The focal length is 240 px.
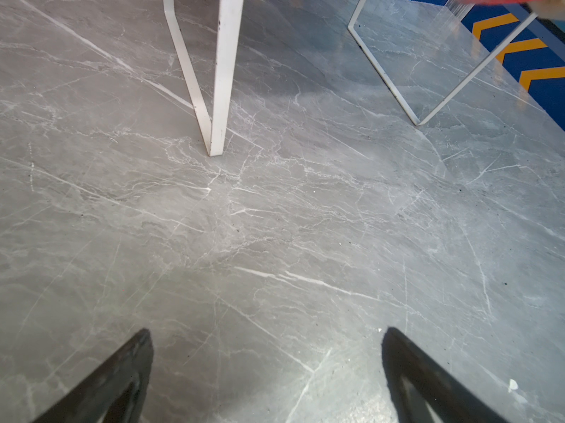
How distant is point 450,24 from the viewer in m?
0.550

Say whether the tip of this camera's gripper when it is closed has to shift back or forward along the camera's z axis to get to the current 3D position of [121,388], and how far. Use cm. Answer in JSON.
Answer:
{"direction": "back", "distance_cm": 2.4}

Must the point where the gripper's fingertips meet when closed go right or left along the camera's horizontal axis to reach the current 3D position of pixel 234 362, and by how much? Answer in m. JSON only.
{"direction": "left", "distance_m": 0.027}

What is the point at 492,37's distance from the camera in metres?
0.588

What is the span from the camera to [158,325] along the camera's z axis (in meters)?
0.151

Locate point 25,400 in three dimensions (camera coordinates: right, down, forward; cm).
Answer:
(-13.5, 9.3, 11.9)

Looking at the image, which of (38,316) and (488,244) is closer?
(38,316)

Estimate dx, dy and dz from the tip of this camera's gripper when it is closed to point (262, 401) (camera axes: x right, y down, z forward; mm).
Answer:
(-8, 64, 56)

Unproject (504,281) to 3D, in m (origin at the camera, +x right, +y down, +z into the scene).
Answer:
(0.232, 0.069, 0.261)

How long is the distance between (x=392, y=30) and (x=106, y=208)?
0.540 m

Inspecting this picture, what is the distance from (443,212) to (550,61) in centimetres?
55.1

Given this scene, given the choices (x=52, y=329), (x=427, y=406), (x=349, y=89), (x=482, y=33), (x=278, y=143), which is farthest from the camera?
(x=482, y=33)

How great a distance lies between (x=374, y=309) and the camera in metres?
0.201

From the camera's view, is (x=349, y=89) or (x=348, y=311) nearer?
(x=348, y=311)

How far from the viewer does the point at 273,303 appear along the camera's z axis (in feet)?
0.586

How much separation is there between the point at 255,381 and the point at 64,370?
0.110m

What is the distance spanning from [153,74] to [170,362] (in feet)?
0.804

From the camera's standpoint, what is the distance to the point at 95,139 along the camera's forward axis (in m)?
0.189

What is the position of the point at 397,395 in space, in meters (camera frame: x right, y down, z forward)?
(0.042, 0.063, 0.090)

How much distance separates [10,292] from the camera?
0.439 ft

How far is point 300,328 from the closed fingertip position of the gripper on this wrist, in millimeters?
89

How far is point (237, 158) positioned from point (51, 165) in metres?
0.142

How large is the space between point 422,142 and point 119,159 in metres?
0.350

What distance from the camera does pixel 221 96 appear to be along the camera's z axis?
162 mm

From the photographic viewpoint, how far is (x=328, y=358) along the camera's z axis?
175 mm

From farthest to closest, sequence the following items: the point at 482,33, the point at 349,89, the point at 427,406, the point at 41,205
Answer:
the point at 482,33, the point at 349,89, the point at 41,205, the point at 427,406

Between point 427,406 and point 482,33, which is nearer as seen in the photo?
point 427,406
